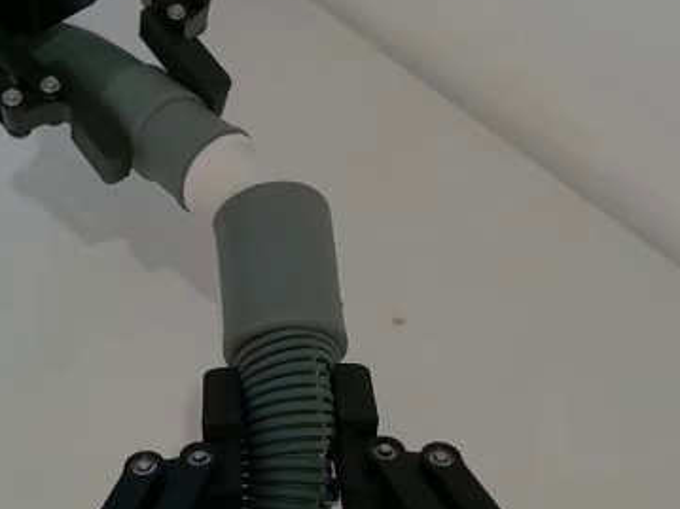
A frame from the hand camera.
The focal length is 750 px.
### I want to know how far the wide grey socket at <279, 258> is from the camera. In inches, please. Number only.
6.6

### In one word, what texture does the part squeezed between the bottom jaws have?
Ribbed

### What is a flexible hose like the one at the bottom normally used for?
It is normally used to carry air or liquid from one place to another.

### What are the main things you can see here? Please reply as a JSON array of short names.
["black gripper at the bottom", "black gripper at the top left", "grey hose with a smooth cuff", "grey tube with a white end", "pale surface"]

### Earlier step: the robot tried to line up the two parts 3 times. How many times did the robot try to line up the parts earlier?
3 times

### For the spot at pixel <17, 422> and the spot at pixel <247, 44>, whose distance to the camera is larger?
spot at pixel <247, 44>

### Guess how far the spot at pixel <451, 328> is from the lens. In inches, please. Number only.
12.6

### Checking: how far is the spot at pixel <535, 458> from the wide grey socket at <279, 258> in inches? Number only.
6.6

